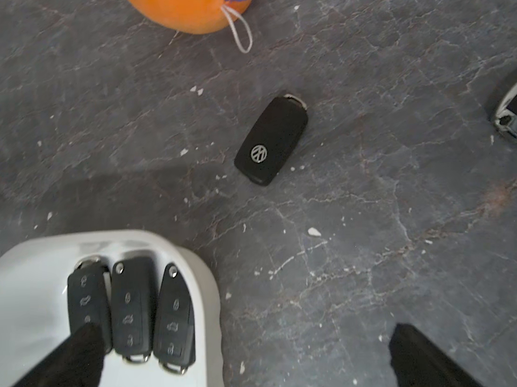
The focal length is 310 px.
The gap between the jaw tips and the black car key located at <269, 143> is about fifteen centimetres.
